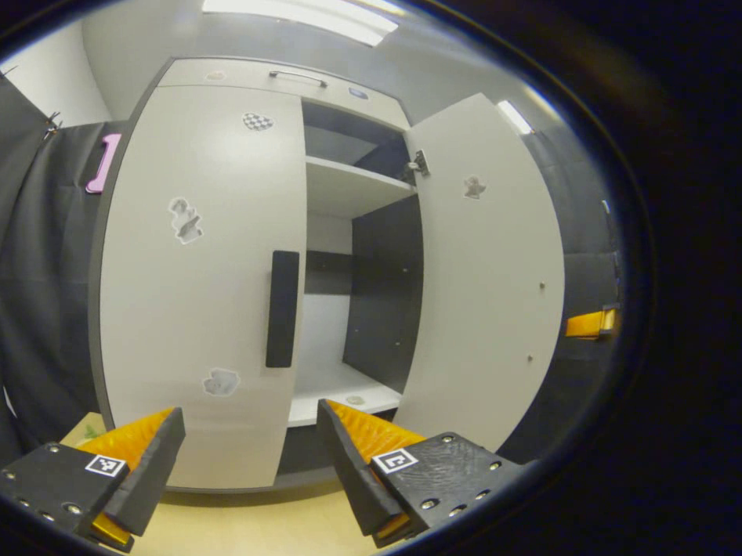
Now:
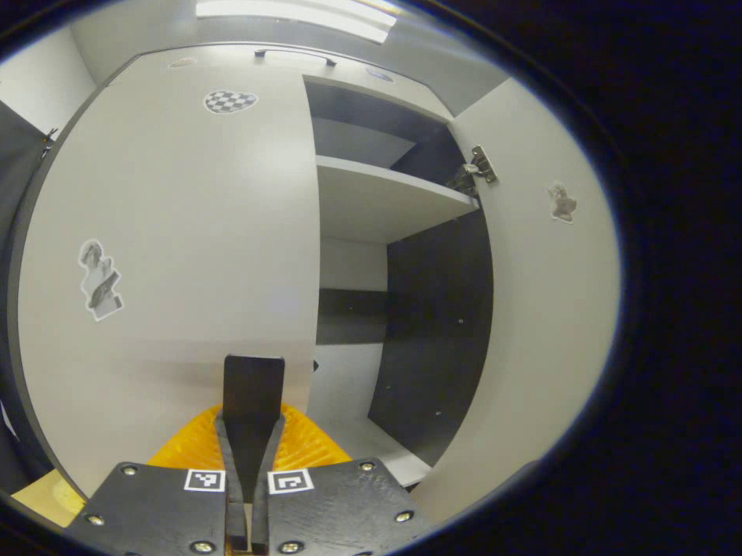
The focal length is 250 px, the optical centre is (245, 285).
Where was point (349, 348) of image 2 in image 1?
[326, 298]
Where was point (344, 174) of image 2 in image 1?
[325, 169]
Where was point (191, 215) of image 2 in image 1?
[243, 189]
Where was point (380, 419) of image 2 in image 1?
[353, 361]
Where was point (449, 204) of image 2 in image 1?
[396, 190]
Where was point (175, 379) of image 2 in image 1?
[233, 278]
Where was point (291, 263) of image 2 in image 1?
[295, 216]
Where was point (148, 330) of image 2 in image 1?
[219, 249]
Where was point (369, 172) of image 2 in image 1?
[342, 168]
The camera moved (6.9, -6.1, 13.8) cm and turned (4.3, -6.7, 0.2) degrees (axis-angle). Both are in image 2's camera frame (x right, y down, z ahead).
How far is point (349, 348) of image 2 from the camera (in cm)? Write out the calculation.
Match in image 1: (326, 298)
Lens distortion: too large to triangulate
Depth by eye ≈ 45.1 cm
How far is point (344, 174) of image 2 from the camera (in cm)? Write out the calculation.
Match in image 1: (325, 169)
Lens distortion: too large to triangulate
Depth by eye ≈ 20.6 cm
